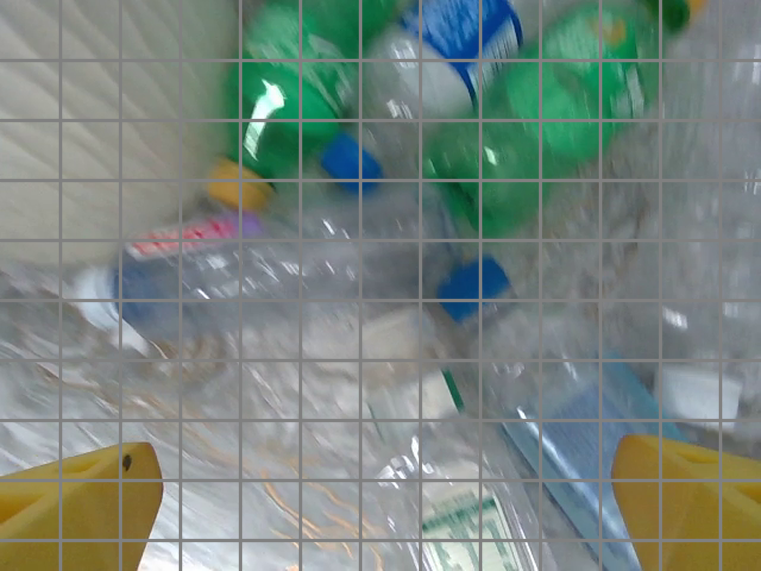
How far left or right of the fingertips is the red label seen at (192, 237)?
The off-center distance of the red label seen at (192, 237) from the gripper centerline is 86 mm to the left.

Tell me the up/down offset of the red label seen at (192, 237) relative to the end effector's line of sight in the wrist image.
For the arm to point straight at the red label seen at (192, 237), its up/down shift in the gripper's own frame is 3 mm up.

